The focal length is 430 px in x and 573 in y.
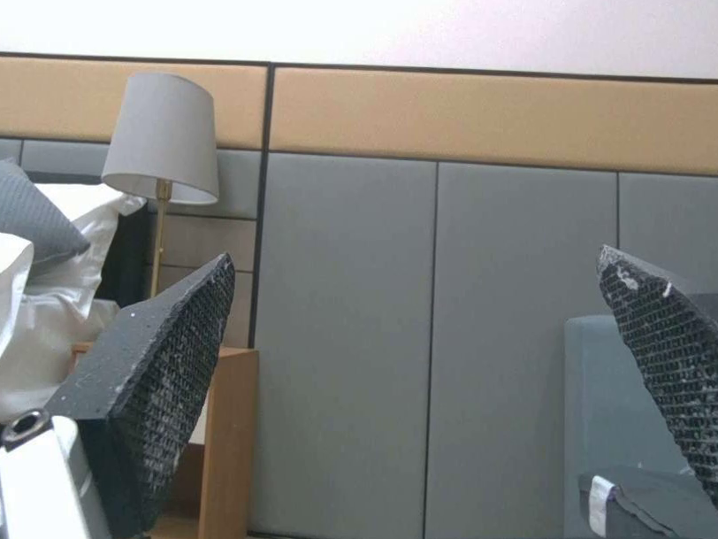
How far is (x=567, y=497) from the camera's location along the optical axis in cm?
113.7

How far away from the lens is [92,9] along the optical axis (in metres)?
1.492

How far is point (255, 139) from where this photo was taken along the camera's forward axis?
1.380m

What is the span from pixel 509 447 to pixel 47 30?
1842mm

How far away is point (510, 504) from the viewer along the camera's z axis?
1.245m

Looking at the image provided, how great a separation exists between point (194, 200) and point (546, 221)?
1052mm

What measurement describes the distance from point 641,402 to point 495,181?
577 mm

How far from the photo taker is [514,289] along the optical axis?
4.103 feet

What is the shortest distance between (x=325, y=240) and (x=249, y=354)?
0.336m

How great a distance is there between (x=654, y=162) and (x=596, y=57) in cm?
29.6

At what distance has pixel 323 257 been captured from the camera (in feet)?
4.357

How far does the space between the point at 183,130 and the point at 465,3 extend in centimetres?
89.8

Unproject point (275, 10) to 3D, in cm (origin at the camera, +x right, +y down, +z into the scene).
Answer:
(-27.6, -64.1, 141.3)

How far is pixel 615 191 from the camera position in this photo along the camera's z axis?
1.218 metres

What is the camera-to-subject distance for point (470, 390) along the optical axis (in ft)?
4.141

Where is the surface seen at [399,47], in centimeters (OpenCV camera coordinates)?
(12.8, -53.0, 135.6)

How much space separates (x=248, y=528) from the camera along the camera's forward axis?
1.331 metres

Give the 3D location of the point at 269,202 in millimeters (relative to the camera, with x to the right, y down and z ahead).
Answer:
(-280, -157, 1357)
